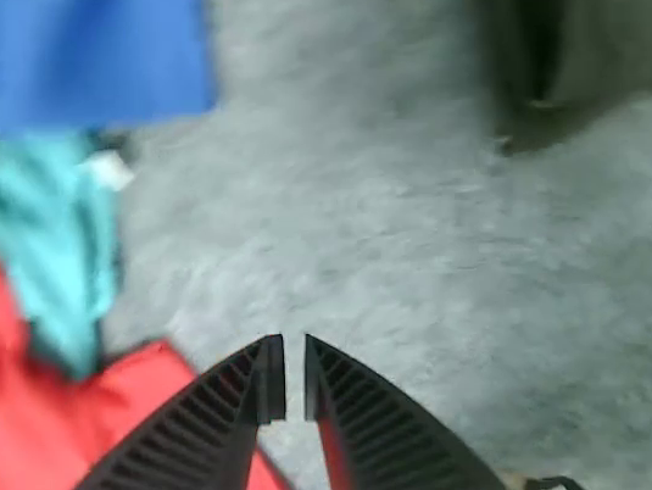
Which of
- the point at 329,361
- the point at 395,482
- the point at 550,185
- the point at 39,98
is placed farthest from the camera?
the point at 550,185

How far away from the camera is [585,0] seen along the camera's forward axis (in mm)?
193

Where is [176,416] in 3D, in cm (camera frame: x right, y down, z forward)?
(-2.8, 3.2, 10.0)

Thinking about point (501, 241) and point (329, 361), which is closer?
point (329, 361)

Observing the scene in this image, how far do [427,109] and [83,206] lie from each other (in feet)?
0.436

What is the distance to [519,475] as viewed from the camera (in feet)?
0.721

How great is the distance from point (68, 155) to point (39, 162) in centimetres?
1.2

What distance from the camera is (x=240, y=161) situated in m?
0.212

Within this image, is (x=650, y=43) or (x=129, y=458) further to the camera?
(x=650, y=43)

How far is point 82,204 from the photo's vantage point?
8.12 inches

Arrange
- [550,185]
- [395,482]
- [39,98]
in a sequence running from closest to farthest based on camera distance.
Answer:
[395,482] → [39,98] → [550,185]

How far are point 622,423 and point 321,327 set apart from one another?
0.119 meters

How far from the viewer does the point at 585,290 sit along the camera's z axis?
0.209 m

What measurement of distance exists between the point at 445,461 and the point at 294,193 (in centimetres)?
14.0

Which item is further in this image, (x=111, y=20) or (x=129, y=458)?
(x=111, y=20)

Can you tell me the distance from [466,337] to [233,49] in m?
0.140

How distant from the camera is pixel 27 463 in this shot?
221mm

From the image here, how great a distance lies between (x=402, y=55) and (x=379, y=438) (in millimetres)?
148

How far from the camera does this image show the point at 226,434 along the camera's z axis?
96 mm

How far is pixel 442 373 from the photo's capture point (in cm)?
21.7

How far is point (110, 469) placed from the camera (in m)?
0.084

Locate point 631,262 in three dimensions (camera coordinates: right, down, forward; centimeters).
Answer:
(11.4, 0.7, 20.8)

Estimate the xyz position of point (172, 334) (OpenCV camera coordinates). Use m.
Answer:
(-0.064, 0.037, 0.227)
